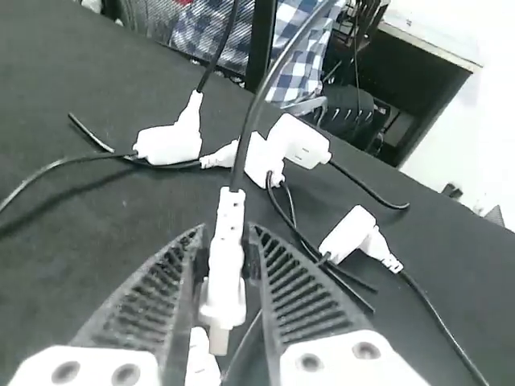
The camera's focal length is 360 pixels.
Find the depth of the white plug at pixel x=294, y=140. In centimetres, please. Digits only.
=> 30.7
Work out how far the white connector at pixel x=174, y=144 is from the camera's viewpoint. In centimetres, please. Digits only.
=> 30.3
